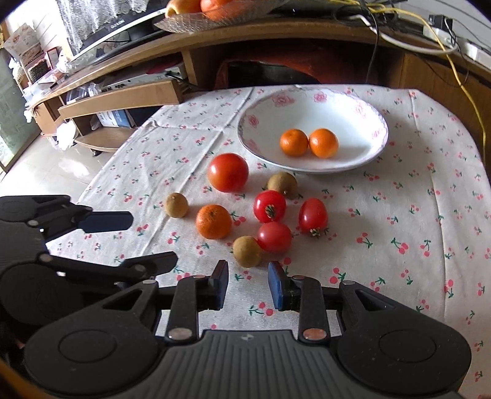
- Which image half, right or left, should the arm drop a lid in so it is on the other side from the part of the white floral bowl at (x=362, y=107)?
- left
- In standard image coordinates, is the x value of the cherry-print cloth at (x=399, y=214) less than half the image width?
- no
